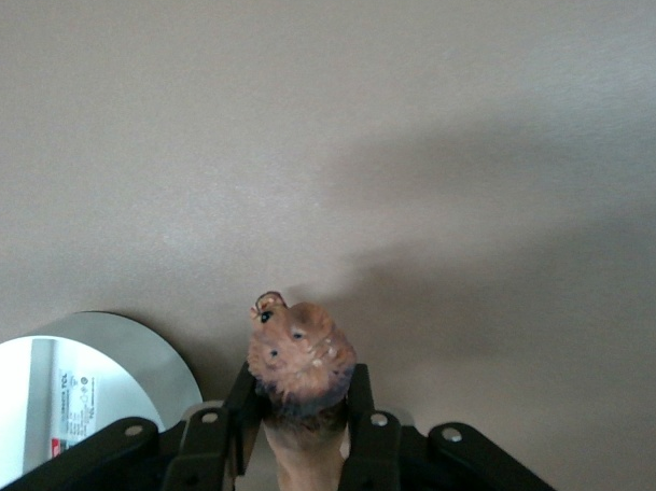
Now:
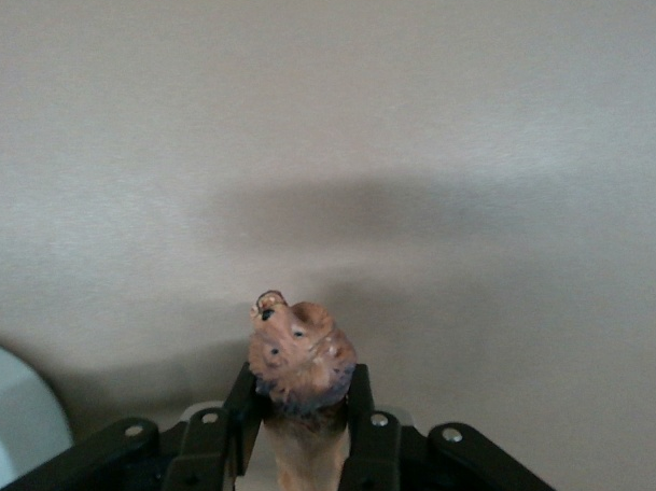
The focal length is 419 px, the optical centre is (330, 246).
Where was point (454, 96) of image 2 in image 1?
[513, 26]
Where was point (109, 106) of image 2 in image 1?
[187, 108]
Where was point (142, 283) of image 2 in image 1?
[237, 259]
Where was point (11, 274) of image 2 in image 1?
[137, 263]
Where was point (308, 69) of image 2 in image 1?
[355, 34]
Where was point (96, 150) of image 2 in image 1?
[183, 149]
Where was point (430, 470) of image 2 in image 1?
on the gripper
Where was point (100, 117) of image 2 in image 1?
[182, 120]
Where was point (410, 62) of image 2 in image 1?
[460, 1]
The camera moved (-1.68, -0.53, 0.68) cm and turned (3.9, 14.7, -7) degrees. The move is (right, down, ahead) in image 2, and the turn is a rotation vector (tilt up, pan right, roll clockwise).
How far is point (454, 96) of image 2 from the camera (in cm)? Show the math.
In image 1: (513, 26)
Lens distortion: small
Corrected for the turn = (513, 26) rotated by (-3.9, -14.7, 7) degrees = (413, 91)
Shift in x = 413 − 454 = -41 px
Pixels from centre = 413 − 330 = 83 px
Depth = (focal length × move right − pixels from centre × move ahead) / shift = (419 × (-1.68) − 83 × 0.68) / (-41) = (-703.92 − 56.44) / (-41) = -760.36 / (-41) = 18.5 cm
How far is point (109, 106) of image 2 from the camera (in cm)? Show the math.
In image 1: (187, 108)
Lens distortion: small
Corrected for the turn = (187, 108) rotated by (-3.9, -14.7, 7) degrees = (77, 99)
Shift in x = 77 − 109 = -32 px
Pixels from centre = 77 − 330 = -253 px
Depth = (focal length × move right − pixels from centre × move ahead) / shift = (419 × (-1.68) − (-253) × 0.68) / (-32) = (-703.92 − (-172.04)) / (-32) = -531.88 / (-32) = 16.6 cm
